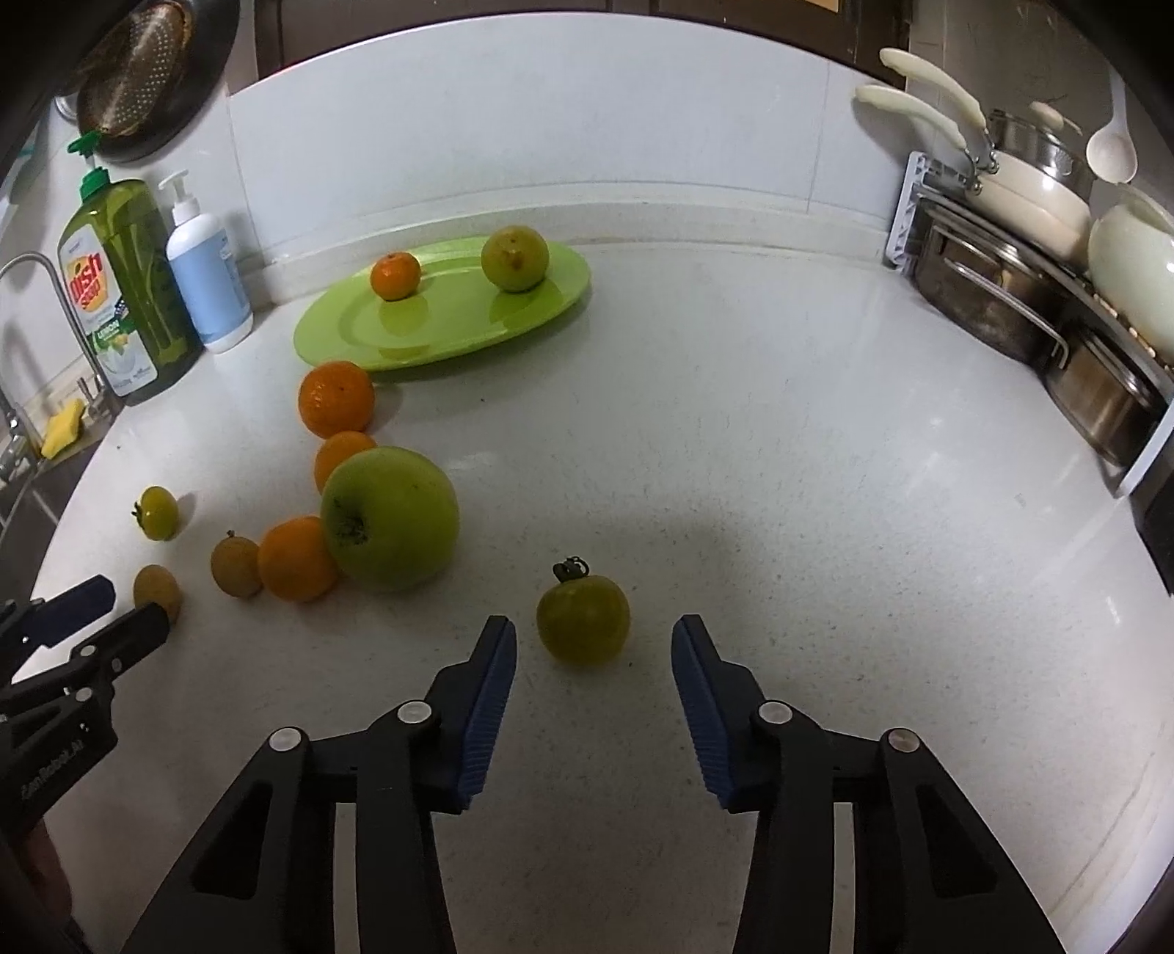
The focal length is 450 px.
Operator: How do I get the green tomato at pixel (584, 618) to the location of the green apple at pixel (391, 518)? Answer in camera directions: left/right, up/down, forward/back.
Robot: Left 2.3 inches; up 1.1 inches; forward 0.0 inches.
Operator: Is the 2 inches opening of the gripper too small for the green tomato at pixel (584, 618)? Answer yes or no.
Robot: No.
